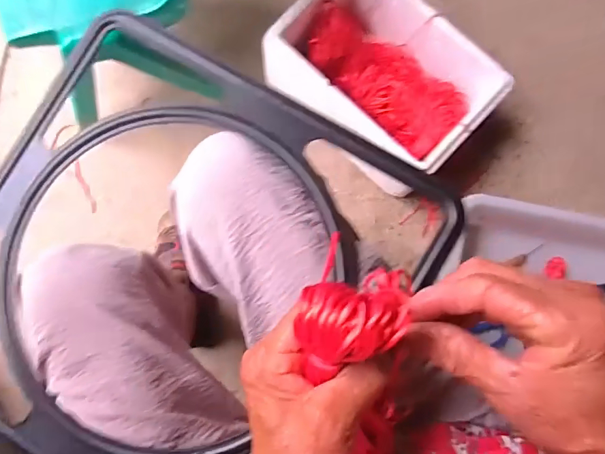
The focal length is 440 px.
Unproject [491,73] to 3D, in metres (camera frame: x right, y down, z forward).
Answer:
(0.286, -0.232, 0.719)

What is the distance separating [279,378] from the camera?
8.60 inches

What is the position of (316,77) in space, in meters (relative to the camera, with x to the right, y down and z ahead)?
(0.018, -0.226, 0.699)

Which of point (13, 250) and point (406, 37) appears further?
point (406, 37)

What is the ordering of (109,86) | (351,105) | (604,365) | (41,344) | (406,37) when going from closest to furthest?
1. (604,365)
2. (41,344)
3. (351,105)
4. (406,37)
5. (109,86)

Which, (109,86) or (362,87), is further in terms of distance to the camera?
(109,86)

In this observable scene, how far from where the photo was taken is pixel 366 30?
827mm

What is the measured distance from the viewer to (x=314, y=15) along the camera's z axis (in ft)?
2.438

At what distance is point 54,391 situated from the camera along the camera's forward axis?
29.8cm

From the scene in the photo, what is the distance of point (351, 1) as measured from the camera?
0.807 meters

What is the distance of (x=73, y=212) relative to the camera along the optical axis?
0.777 meters

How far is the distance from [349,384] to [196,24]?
798 mm

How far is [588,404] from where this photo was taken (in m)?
0.194

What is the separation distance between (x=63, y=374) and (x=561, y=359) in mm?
305

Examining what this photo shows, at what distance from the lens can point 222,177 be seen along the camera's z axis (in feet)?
0.999

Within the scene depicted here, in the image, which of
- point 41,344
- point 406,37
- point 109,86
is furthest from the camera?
point 109,86

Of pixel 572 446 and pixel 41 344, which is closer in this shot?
pixel 572 446

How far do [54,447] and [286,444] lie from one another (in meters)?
0.202

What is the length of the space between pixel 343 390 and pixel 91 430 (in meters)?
0.202

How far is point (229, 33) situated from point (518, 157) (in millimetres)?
586

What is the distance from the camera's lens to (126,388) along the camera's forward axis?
0.984ft

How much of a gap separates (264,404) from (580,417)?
143 mm

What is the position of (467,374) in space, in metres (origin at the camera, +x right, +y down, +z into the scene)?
(0.080, 0.074, 0.217)
